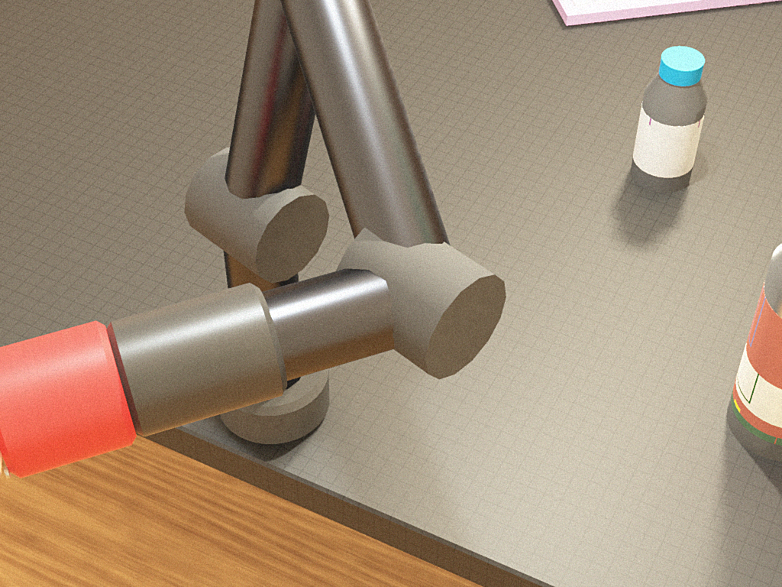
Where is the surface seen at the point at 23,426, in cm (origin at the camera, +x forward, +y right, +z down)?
(52.4, -15.0, 5.4)

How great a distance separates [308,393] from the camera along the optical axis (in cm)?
78.2

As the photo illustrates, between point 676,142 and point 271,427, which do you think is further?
point 676,142

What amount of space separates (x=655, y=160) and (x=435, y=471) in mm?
313

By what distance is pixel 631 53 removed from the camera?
109.7cm

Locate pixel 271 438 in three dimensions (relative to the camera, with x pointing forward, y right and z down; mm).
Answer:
(789, -73, 89)

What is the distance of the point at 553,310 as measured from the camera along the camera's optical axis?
881 mm

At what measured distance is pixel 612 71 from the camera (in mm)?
1079

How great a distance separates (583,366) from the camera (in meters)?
0.84

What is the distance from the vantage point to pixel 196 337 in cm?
54.3

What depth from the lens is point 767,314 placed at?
0.73 meters

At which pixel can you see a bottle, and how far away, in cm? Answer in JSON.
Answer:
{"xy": [670, 122], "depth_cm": 92.3}

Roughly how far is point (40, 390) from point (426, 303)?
0.17 metres

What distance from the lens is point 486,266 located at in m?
0.91

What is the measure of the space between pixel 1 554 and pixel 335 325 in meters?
1.03

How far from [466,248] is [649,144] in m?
0.16

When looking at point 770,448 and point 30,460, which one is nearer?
point 30,460

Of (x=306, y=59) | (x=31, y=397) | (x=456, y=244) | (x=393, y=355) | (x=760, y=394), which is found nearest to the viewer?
(x=31, y=397)
